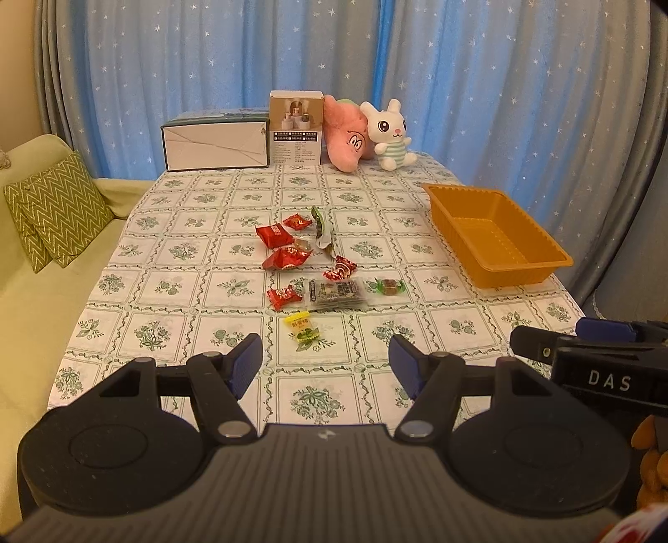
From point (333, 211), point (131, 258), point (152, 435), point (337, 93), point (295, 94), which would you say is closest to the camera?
point (152, 435)

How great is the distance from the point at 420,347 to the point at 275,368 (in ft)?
0.566

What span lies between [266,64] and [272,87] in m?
0.090

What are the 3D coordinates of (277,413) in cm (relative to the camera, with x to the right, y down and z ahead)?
(-4.8, 14.8, 28.2)

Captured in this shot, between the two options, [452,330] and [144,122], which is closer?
[452,330]

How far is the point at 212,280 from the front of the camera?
424 mm

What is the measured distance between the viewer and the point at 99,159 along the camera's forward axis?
3.706ft

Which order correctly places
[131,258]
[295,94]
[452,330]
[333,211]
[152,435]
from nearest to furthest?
[152,435]
[452,330]
[131,258]
[333,211]
[295,94]

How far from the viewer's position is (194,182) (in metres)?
0.662

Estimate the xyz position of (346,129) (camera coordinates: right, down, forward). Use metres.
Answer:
(0.052, -0.341, 0.742)

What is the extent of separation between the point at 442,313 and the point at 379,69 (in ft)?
2.526

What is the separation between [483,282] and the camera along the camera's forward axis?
430mm

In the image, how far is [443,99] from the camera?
2.874 feet

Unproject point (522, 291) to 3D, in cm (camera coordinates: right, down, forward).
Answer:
(32.5, 4.5, 44.2)

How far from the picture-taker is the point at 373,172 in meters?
0.762

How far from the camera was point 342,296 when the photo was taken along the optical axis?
389 millimetres

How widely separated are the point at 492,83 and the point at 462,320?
2.865 feet

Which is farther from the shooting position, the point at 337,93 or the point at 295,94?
the point at 337,93

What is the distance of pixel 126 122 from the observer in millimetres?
1024

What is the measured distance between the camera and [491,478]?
4.1cm

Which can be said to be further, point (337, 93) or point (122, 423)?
point (337, 93)

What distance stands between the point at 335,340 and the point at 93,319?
1.090 ft

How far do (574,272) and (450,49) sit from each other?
106.2 cm
